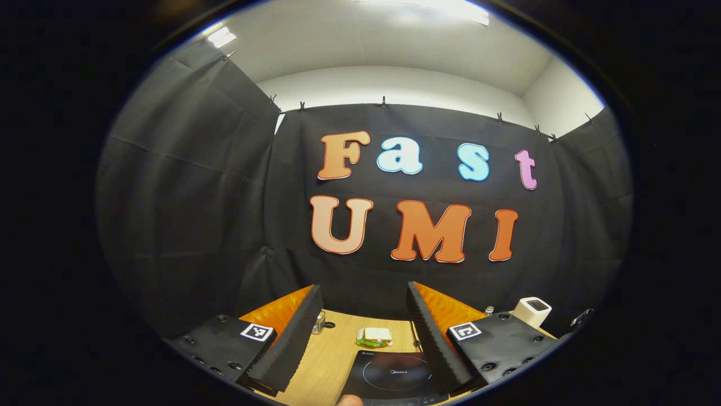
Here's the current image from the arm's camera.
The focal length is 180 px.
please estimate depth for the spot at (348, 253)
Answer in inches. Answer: 32.1
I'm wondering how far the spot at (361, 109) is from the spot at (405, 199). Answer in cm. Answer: 72.0
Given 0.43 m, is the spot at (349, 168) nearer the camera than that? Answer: Nope.
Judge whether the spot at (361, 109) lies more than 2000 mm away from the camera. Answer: Nope.
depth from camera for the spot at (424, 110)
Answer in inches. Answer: 35.2
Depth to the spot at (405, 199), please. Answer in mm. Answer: 801
